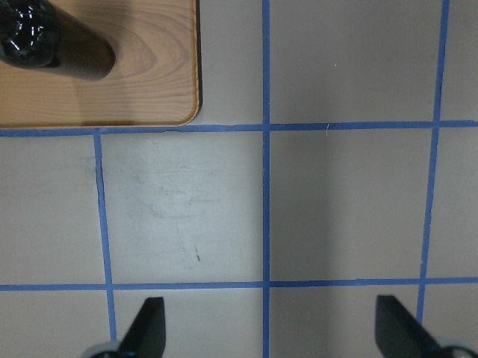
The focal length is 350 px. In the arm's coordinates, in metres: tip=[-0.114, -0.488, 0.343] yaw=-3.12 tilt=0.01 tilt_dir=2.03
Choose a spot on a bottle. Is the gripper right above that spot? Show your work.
Bottle: pixel (42, 37)
Where the gripper would land: (250, 190)
Offset right in the image ≈ -0.187 m
Offset up in the image ≈ 0.171 m
Image right, in the arm's axes = (cos(yaw), sin(yaw)) = (cos(-3.12), sin(-3.12)) = (-1.000, -0.022)
Image up, in the arm's axes = (-sin(yaw), cos(yaw)) = (0.022, -1.000)
Move = offset right × image right + offset up × image up = -0.187 × (-1.000, -0.022) + 0.171 × (0.022, -1.000) = (0.191, -0.167) m
Goal = tip + move = (-0.114, -0.488) + (0.191, -0.167) = (0.077, -0.655) m
Length of the move = √(0.191² + (-0.167)²) = 0.254 m
Lined up (within 0.02 m)? 0.254 ≥ 0.02, so no
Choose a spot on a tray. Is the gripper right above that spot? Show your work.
Tray: pixel (151, 87)
Where the gripper would land: (250, 190)
Offset right in the image ≈ -0.132 m
Offset up in the image ≈ 0.148 m
Image right, in the arm's axes = (cos(yaw), sin(yaw)) = (cos(-3.12), sin(-3.12)) = (-1.000, -0.022)
Image up, in the arm's axes = (-sin(yaw), cos(yaw)) = (0.022, -1.000)
Move = offset right × image right + offset up × image up = -0.132 × (-1.000, -0.022) + 0.148 × (0.022, -1.000) = (0.135, -0.145) m
Goal = tip + move = (-0.114, -0.488) + (0.135, -0.145) = (0.021, -0.633) m
Length of the move = √(0.135² + (-0.145)²) = 0.198 m
Lined up (within 0.02 m)? 0.198 ≥ 0.02, so no
